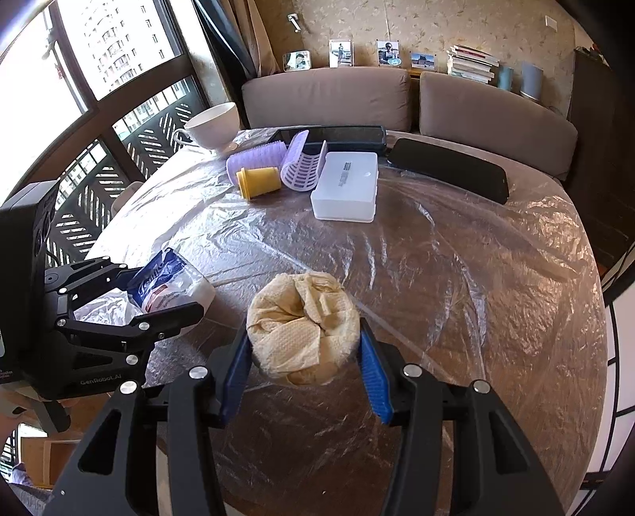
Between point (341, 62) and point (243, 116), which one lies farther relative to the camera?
point (243, 116)

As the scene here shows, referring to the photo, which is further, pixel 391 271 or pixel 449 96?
pixel 449 96

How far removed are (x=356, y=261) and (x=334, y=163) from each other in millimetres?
107

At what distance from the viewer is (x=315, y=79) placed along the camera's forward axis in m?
0.965

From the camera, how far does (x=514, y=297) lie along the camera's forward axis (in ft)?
0.453

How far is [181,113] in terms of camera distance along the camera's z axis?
3.788 feet

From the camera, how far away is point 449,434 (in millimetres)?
102

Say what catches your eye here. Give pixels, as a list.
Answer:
- crumpled beige paper wad (304,326)

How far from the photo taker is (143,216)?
0.988ft

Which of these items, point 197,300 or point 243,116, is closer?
point 197,300

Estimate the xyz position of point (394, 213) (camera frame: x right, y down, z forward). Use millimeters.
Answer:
(78, -49, 207)

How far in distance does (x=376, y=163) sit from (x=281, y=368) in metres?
0.208

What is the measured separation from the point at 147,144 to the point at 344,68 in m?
1.124

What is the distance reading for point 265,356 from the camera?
0.270 feet

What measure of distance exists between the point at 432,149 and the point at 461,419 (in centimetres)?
29.0

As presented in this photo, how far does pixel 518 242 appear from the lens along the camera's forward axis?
162 millimetres

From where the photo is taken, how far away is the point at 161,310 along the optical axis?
13.4 centimetres

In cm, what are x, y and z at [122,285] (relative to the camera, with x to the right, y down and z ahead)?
(-14.9, 1.4, 15.4)
